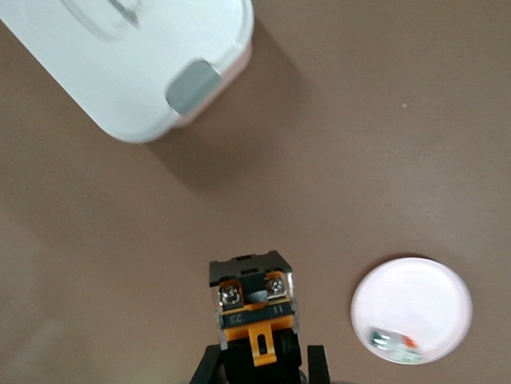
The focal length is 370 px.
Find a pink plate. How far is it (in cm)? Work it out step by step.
Pixel: (416, 291)
Endpoints: (350, 311), (472, 311)
Span in pixels = 472 - 350 = 122 px
Actual span ≈ 19.6 cm
Depth = focal length × actual span / span in pixels = 370 × 19.6 / 122 = 59.4 cm
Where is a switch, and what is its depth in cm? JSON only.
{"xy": [252, 304], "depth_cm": 13.5}
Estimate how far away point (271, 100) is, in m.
0.57
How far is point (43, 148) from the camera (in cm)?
62.4
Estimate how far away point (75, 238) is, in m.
0.65
